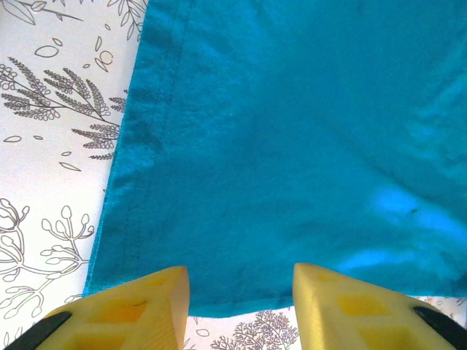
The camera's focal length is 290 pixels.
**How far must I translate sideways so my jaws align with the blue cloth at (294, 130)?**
35 millimetres right

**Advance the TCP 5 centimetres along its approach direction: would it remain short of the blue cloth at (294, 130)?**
Yes

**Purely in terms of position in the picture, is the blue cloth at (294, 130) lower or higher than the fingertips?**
Higher

